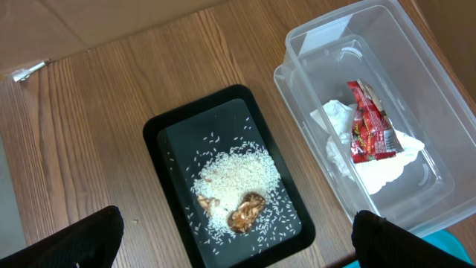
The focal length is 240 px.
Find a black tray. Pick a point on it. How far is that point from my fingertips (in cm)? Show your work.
Where the fingertips would meet: at (236, 220), depth ≈ 9.5 cm
Black tray: at (220, 114), depth ≈ 42.3 cm
Forward = object depth - fingertip depth = 42.3 - 9.5 = 32.8 cm
Right of the fingertips ≈ -3.1 cm
Down from the fingertips ≈ -7.0 cm
Distance = sqrt(forward^2 + right^2 + down^2) = sqrt(32.8^2 + (-3.1)^2 + (-7.0)^2) = 33.7 cm
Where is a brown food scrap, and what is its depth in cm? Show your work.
Pixel: (242, 218)
Edge pixels: (235, 231), (257, 194)
Size in pixels = sqrt((257 - 235)^2 + (231 - 194)^2) = 43 px
Real size ≈ 6.8 cm
Distance = focal length * real size / size in pixels = 240 * 6.8 / 43 = 38.0 cm
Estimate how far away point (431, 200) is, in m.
0.402
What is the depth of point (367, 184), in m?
0.384
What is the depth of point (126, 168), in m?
0.403
